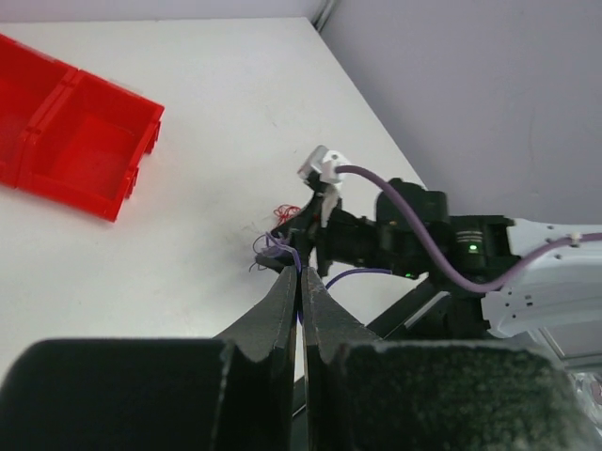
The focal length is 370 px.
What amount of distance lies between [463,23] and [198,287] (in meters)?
0.716

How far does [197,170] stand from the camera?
2.001ft

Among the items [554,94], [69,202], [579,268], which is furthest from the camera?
[554,94]

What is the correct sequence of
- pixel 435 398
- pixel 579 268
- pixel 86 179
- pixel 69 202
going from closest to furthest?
pixel 435 398, pixel 579 268, pixel 69 202, pixel 86 179

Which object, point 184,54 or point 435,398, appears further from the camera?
point 184,54

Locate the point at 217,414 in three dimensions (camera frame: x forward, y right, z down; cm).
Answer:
(3.0, -0.7, 1.5)

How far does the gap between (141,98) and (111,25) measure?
24.7cm

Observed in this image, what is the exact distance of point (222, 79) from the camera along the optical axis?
2.369 ft

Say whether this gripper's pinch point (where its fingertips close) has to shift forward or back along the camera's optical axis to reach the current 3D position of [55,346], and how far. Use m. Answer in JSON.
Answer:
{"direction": "back", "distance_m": 0.116}

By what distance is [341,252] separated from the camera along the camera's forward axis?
1.375 feet

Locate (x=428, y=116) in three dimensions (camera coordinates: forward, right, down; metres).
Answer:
(0.853, 0.291, -0.268)

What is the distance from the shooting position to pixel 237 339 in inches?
2.98

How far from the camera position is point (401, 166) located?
0.854 metres

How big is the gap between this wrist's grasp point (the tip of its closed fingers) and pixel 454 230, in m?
0.294

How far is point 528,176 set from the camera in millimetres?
744

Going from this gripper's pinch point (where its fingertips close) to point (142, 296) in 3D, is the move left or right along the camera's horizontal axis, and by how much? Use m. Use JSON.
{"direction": "left", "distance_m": 0.214}

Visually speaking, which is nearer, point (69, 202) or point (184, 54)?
point (69, 202)

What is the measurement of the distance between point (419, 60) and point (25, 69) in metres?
0.736

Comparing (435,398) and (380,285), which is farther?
(380,285)

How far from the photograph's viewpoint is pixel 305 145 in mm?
745

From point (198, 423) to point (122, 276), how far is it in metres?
0.520

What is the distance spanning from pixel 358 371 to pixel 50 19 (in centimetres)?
79.7

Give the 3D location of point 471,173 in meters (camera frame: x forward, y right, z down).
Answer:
(0.826, 0.379, -0.131)

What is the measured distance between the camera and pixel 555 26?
0.630m

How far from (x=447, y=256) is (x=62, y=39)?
2.232ft

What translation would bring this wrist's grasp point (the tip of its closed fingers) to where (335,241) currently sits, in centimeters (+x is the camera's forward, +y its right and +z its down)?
(26.7, 3.8, -0.6)

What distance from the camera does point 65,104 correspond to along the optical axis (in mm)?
481
